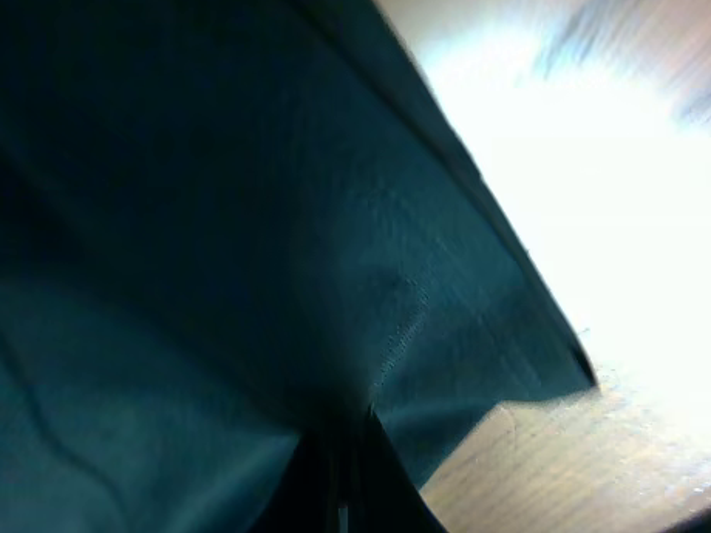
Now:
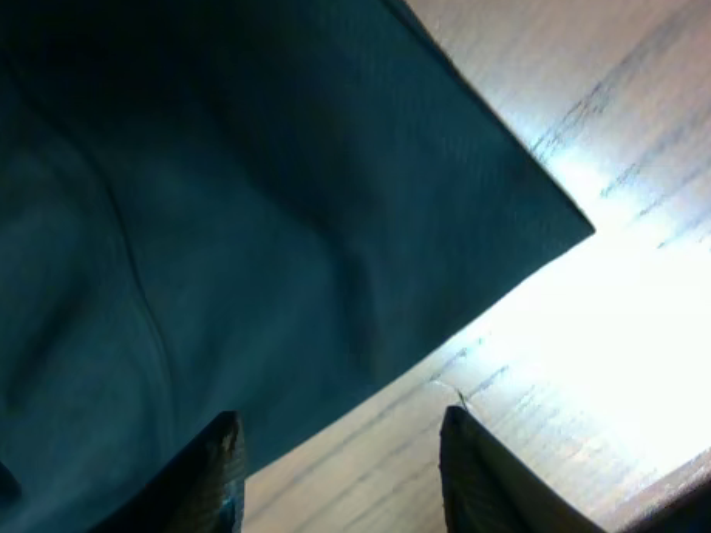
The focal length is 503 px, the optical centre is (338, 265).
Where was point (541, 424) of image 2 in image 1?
[600, 419]
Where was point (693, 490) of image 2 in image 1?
out of view
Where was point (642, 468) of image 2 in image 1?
out of view
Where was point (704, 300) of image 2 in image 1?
out of view
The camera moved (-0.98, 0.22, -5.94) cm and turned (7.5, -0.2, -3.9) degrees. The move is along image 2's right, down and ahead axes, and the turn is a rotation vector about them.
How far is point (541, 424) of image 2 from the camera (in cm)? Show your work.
In image 1: (600, 419)
Lens distortion: small
With the camera's turn undone = (600, 419) rotated by (-7.5, 0.2, 3.9) degrees = (602, 514)
Shift in y = 514 − 424 = 90 px
Pixels from centre = 514 − 265 = 249 px
Depth = (focal length × move down − pixels from centre × move ahead) / shift = (503 × 0.22 − 249 × (-5.94)) / 90 = (110.66 − (-1479.06)) / 90 = 1589.72 / 90 = 17.7 cm
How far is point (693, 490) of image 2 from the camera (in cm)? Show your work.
In image 1: out of view, so can't triangulate
Depth ≈ 20.5 cm
